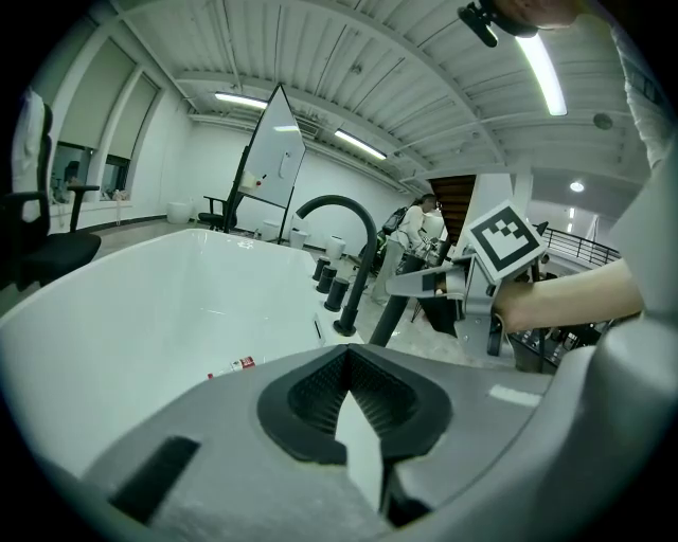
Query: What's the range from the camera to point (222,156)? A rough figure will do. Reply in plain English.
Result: Depth: 2.7 m.
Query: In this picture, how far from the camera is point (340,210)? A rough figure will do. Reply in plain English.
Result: Its depth is about 4.3 m.
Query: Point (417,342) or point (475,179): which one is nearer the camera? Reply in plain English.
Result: I'd say point (417,342).
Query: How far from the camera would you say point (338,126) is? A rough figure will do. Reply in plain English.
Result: I'd say 2.7 m.
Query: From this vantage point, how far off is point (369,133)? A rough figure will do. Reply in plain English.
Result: Point (369,133) sits about 2.5 m away.
